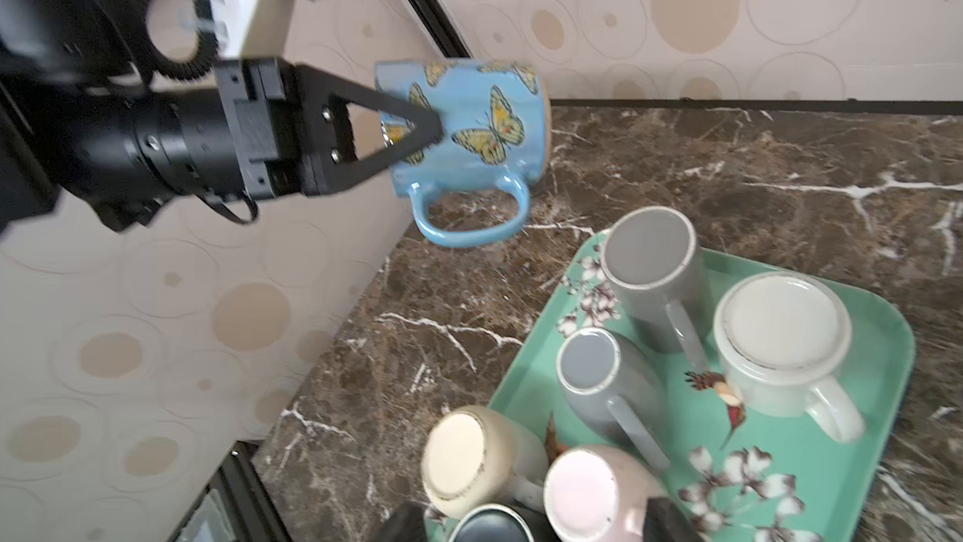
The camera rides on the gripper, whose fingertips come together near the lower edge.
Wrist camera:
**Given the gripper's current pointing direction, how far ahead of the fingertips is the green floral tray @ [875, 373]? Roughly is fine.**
19 cm.

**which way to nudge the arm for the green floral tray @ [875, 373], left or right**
Right.

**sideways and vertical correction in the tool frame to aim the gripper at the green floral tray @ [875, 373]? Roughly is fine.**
Right: 26 cm, down: 10 cm.

